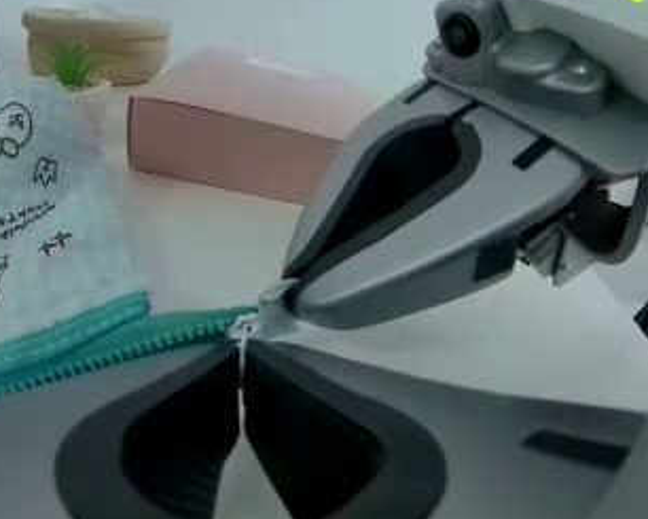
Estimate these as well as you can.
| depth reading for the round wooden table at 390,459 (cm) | not in this picture |
